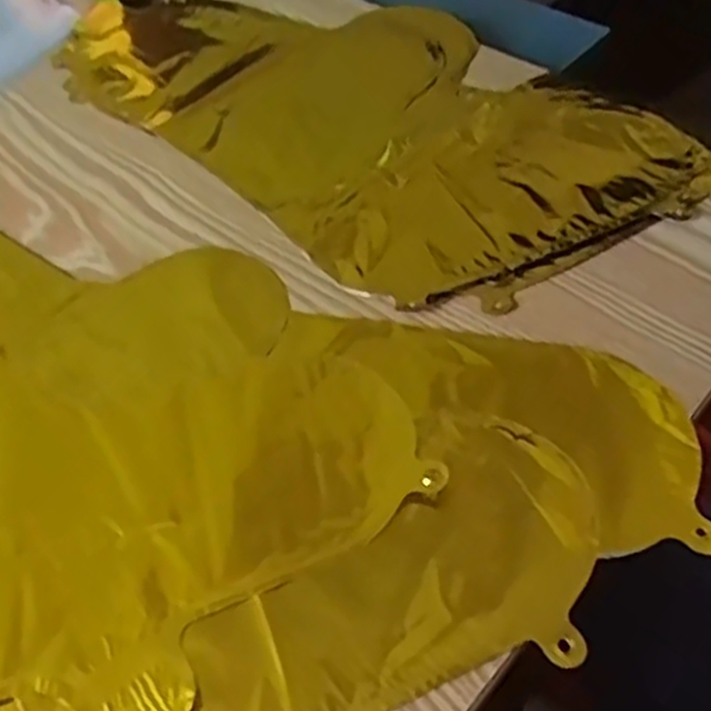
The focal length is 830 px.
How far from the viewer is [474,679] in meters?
0.294

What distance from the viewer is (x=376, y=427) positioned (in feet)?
1.210

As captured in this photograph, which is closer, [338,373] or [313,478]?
[313,478]

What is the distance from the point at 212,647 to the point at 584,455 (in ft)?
0.555

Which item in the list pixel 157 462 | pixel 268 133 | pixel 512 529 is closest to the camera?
pixel 512 529

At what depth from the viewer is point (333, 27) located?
0.601 meters

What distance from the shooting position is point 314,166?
0.493 m

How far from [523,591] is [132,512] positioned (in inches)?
6.39

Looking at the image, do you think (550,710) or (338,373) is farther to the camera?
(550,710)

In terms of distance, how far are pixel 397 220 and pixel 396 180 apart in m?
0.030

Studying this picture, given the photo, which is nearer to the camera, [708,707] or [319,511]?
[319,511]

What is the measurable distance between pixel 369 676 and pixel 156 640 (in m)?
0.081

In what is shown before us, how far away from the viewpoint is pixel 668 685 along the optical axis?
0.578 meters

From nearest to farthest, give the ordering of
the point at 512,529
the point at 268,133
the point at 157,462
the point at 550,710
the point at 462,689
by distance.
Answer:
the point at 462,689 → the point at 512,529 → the point at 157,462 → the point at 268,133 → the point at 550,710

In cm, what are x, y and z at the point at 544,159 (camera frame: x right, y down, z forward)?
(10.8, -11.2, 47.2)

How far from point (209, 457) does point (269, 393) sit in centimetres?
4.2

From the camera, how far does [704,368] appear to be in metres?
0.376

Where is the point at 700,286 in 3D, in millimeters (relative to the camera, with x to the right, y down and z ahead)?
(172, -34, 412)

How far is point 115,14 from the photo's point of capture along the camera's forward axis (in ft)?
2.095

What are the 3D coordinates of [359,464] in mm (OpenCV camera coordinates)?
(2, 47, 357)

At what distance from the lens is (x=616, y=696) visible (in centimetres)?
59.2

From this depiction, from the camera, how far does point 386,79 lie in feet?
1.761

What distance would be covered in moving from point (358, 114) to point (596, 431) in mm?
265
